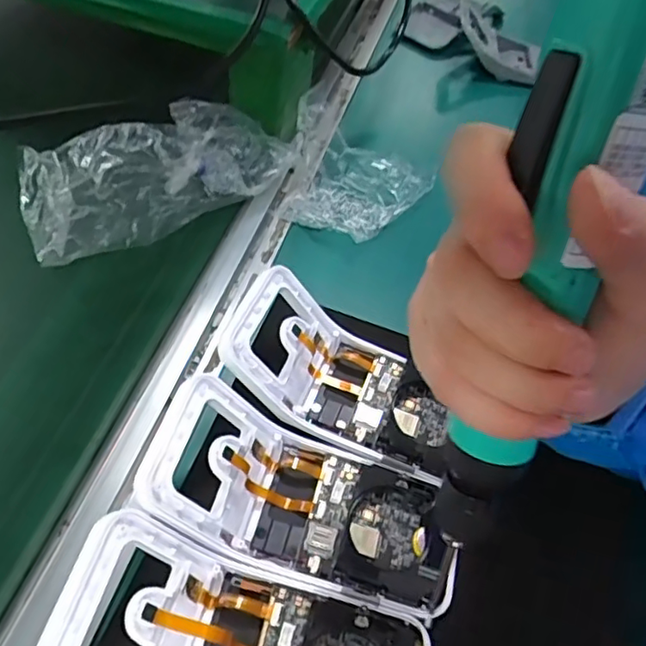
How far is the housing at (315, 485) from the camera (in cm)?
31.9
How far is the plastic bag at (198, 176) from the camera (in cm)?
49.0
